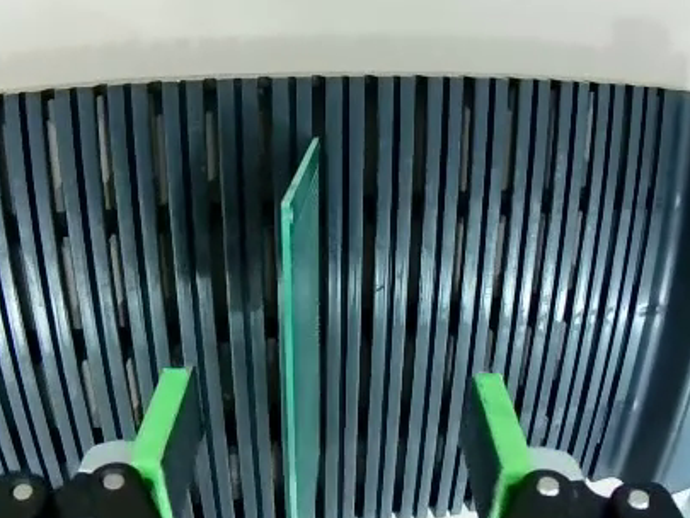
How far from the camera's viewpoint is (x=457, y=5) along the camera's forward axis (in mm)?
193

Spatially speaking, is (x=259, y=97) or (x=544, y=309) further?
(x=544, y=309)

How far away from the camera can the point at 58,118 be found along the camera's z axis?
6.24 inches

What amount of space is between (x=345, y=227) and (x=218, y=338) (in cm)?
5.5

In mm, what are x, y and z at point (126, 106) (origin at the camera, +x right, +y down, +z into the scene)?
(-63, -44, 165)

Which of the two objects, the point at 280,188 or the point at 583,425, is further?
the point at 583,425

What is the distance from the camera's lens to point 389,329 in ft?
0.68

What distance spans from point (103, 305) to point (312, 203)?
7.3cm

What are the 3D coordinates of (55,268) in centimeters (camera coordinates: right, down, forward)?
(-8.9, 0.4, 17.3)

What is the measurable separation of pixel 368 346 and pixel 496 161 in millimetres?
77

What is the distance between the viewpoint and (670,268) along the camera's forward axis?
0.22m

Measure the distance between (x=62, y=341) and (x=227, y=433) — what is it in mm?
68

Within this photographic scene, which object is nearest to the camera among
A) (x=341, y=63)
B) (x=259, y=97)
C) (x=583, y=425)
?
(x=259, y=97)

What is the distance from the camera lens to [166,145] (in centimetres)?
17.0

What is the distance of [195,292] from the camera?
189 mm

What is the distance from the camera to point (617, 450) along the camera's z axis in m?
0.25

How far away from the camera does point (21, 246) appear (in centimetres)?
16.9
